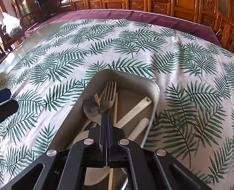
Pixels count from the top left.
Query: Need depth of the leaf-print worktop at (68, 52) from the camera. In metres, please.
Result: It's about 0.359 metres away.
Query: From the camera's point of view, which is nearer: the metal fork at (109, 94) or the spot at (20, 81)?
Result: The metal fork at (109, 94) is the nearer one.
Query: From the camera's point of view, which is nearer: the spot at (19, 47) or the grey tray at (154, 92)?
Result: The grey tray at (154, 92) is the nearer one.
Query: Could you estimate how far the metal spoon at (91, 110) is from the camera (metres)?
Result: That's 0.202 metres.
Query: What's the camera's distance to the spot at (90, 70) (metres)?
Result: Roughly 0.293 metres.
Query: Guess how far the spot at (47, 60) is from the lens. In metres, please.
Result: It's roughly 0.348 metres from the lens.
